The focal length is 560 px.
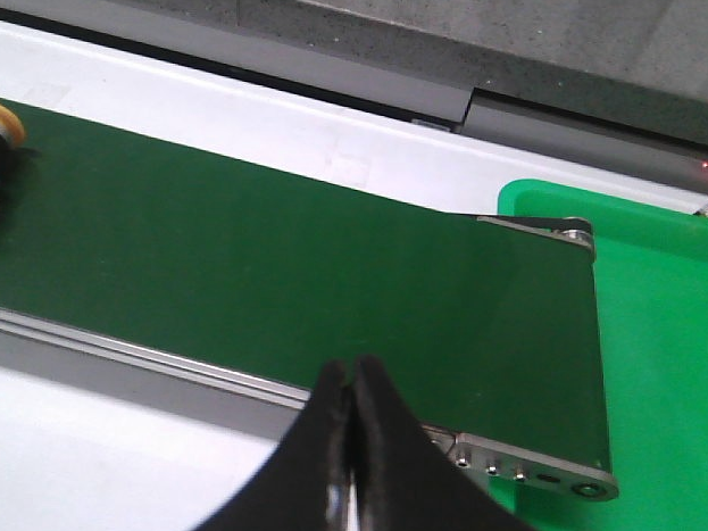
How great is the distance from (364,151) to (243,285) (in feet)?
0.767

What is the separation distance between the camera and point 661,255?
0.466 metres

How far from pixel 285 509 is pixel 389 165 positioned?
0.445 meters

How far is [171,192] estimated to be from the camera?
0.342 metres

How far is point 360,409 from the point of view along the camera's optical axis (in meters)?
0.091

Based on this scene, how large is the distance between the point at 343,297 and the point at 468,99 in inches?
11.18

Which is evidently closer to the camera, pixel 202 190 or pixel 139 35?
pixel 202 190

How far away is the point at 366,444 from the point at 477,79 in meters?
0.452

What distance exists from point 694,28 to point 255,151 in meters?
0.437

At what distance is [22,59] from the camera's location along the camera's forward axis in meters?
0.508

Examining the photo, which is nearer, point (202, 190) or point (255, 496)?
point (255, 496)

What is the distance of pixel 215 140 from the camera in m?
0.481

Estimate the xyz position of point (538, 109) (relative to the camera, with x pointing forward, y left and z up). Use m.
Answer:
(0.510, -0.167, 0.142)

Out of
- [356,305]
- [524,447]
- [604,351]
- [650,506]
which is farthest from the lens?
[604,351]

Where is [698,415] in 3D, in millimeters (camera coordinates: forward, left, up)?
(375, -225, -98)

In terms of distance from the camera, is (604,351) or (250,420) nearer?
(250,420)

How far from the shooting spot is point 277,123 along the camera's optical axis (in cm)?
50.8

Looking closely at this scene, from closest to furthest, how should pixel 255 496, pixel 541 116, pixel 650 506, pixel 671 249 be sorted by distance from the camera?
pixel 255 496
pixel 650 506
pixel 671 249
pixel 541 116

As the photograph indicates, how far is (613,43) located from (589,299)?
280 mm

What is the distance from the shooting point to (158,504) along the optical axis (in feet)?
0.971

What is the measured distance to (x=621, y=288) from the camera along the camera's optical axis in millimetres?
438

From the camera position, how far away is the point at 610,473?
0.891 feet

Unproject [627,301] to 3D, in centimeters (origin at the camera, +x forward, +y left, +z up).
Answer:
(43.0, -20.7, -2.7)
